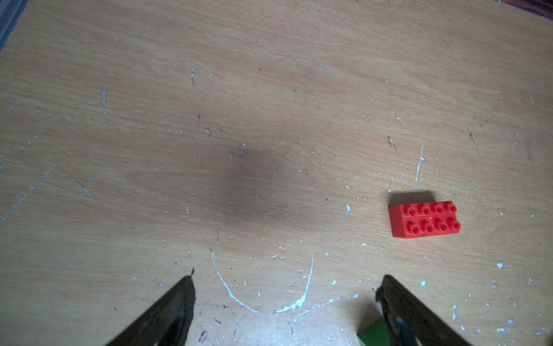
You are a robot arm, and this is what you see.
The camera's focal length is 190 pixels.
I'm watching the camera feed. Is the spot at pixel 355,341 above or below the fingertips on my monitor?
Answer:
The spot at pixel 355,341 appears below the fingertips in the camera image.
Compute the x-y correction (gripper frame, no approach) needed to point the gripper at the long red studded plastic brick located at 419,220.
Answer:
In the tool frame, pointing the fingers straight at the long red studded plastic brick located at 419,220 calls for a shift of 14.0 cm right and 4.1 cm down.
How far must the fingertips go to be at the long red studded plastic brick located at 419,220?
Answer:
The long red studded plastic brick located at 419,220 sits 17.5 cm from the gripper's fingertips.
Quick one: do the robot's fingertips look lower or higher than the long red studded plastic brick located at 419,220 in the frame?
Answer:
In the frame, the robot's fingertips appear lower than the long red studded plastic brick located at 419,220.
